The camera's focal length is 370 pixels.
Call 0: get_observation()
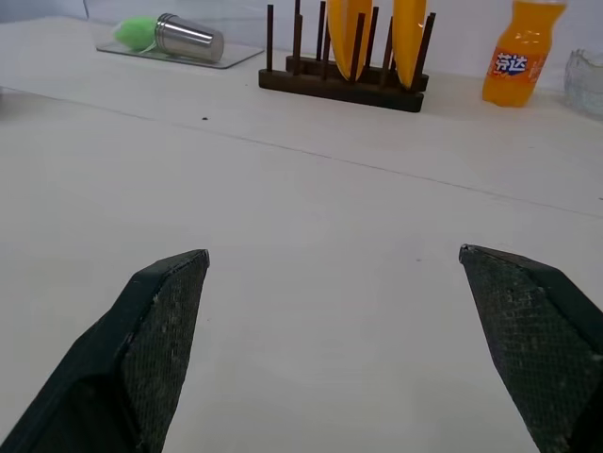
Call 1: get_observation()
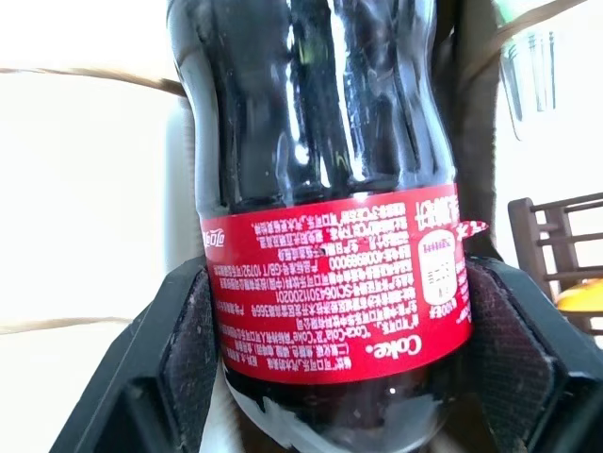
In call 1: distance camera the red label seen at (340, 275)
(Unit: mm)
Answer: 63
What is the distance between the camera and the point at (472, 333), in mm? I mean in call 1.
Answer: 79
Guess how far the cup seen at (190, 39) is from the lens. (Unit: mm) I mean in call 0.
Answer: 529
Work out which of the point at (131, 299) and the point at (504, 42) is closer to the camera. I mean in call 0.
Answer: point at (131, 299)
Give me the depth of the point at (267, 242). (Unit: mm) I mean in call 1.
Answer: 66
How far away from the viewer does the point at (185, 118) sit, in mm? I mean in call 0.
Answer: 375
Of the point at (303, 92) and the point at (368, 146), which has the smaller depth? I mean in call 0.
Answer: point at (368, 146)
